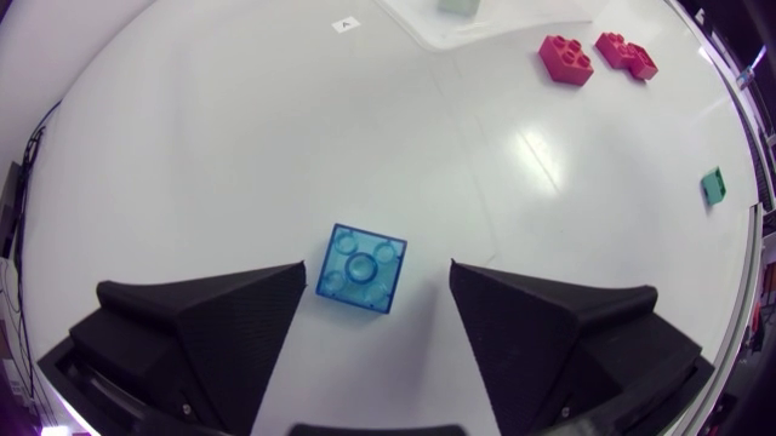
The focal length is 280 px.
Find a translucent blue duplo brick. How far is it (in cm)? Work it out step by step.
Position in the image: (365, 253)
Edge pixels: (325, 258), (398, 278)
Size in pixels = sqrt((398 - 325)^2 + (278 - 258)^2) = 76 px
Physical size: about 3.0 cm
Distance = focal length * physical size / size in pixels = 280 * 3.0 / 76 = 11.1 cm
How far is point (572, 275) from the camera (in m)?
0.117
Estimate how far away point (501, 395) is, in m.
0.060
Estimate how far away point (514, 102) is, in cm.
14.9
